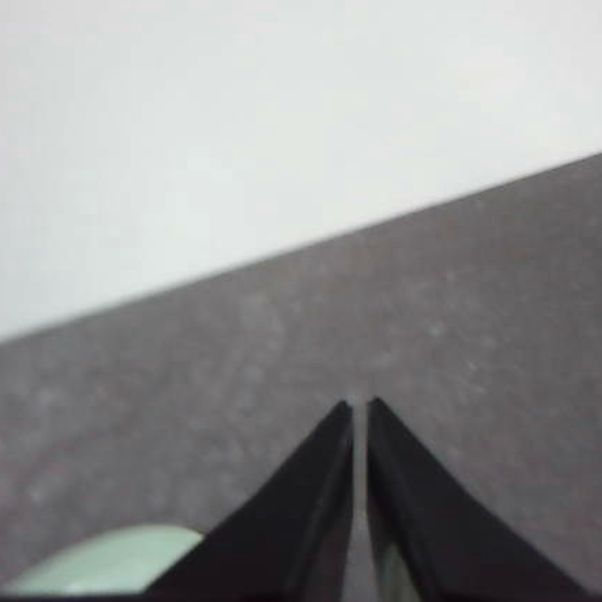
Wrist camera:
The separation between the fingertips and the green plate at 119,561 measures 300 millimeters.
